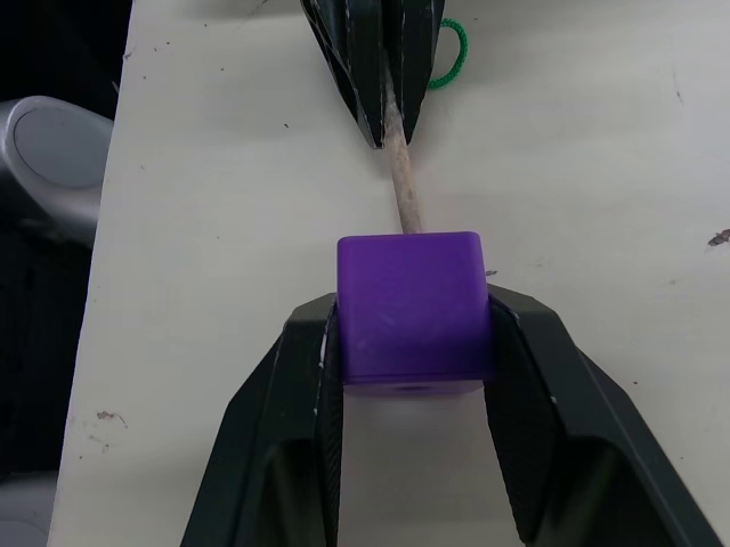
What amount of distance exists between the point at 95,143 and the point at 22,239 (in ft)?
0.255

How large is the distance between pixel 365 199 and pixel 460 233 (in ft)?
0.118

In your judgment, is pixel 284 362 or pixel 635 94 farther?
pixel 635 94

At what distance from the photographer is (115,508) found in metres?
0.093

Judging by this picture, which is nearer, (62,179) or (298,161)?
(298,161)

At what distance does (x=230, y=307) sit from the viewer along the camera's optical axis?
0.354 ft

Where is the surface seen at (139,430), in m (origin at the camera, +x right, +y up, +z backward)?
(-0.050, -0.036, -0.099)

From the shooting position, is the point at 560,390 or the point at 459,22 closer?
the point at 560,390

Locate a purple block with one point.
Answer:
(412, 308)

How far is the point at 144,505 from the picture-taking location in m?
0.093

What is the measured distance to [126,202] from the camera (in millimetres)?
120

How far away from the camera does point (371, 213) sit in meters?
0.114

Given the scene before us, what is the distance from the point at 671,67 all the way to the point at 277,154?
11.6 centimetres

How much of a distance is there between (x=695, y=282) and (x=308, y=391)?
0.317 ft

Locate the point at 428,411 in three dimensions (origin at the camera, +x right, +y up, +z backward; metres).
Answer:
(0.013, -0.030, -0.095)

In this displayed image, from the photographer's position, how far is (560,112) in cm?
12.4

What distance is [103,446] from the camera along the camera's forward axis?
97mm

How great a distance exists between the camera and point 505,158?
4.64 inches
